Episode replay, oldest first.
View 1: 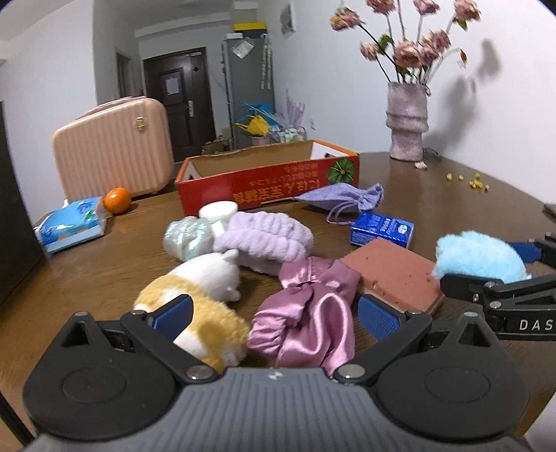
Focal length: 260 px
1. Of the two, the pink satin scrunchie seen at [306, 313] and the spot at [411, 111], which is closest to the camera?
pink satin scrunchie seen at [306, 313]
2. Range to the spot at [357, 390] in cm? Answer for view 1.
5.2
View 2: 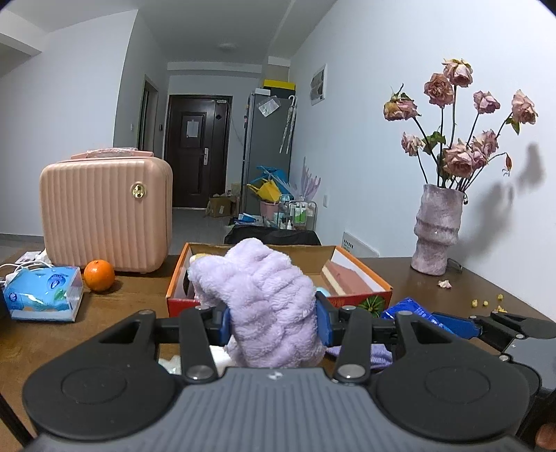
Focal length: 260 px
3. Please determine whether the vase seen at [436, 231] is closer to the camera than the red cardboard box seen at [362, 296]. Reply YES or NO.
NO
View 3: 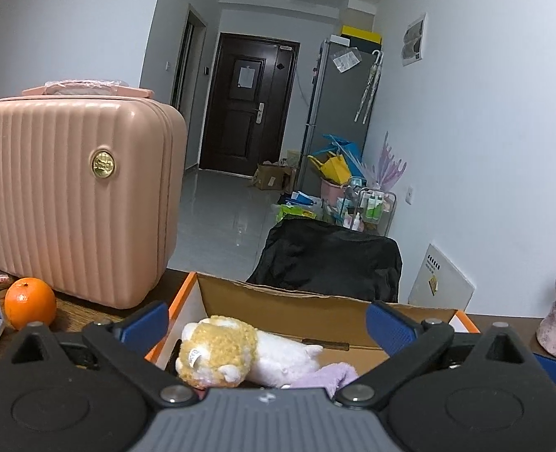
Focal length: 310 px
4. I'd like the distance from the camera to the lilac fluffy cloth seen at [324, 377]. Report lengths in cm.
21.4
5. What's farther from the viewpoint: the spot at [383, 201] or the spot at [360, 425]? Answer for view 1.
spot at [383, 201]
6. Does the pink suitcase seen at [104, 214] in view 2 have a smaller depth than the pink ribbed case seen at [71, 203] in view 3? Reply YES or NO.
NO
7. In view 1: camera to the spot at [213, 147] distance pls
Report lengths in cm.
406.5
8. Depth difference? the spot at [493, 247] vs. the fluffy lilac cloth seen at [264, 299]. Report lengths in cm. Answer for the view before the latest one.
44.9
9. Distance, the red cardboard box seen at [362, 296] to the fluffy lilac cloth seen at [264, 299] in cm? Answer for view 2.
25.9
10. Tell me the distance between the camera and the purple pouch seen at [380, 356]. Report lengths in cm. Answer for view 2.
26.1
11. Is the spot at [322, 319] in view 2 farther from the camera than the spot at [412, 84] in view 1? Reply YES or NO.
NO
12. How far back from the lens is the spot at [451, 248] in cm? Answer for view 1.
16.3
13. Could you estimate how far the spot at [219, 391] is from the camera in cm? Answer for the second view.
5.2
